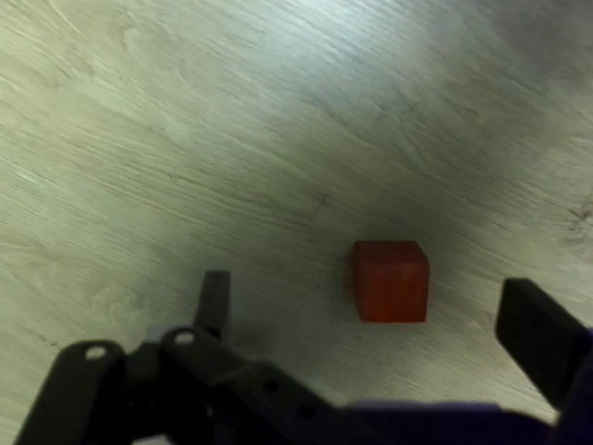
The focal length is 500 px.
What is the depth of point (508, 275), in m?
0.325
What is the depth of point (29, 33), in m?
0.302
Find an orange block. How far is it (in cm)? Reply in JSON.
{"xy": [393, 290], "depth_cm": 28.9}
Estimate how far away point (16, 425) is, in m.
0.390
